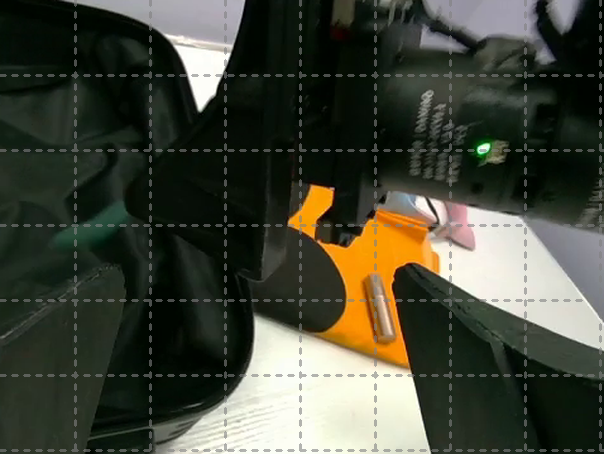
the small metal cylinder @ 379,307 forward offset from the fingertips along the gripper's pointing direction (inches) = 6.8
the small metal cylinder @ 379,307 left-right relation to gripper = right
